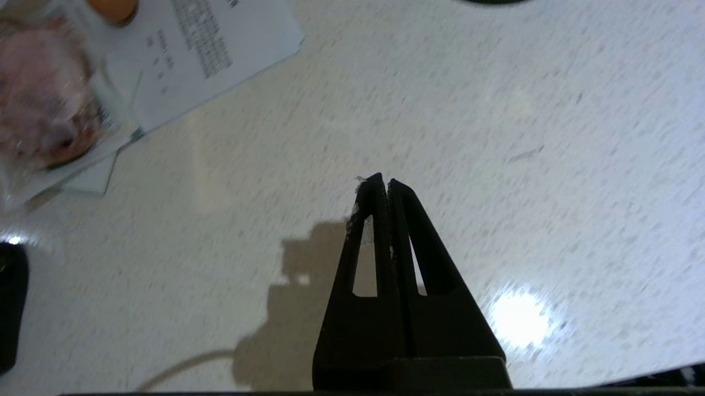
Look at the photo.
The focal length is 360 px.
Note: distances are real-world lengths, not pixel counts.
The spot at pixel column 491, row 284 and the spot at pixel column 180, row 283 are 24.0 cm apart.
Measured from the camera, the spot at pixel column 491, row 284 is 24.2 cm away.
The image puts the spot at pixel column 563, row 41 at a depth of 26.4 cm.
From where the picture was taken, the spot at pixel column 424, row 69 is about 28.1 cm away.
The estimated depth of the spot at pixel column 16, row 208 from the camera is 33.7 cm.
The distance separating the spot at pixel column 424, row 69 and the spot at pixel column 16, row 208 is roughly 39.7 cm.
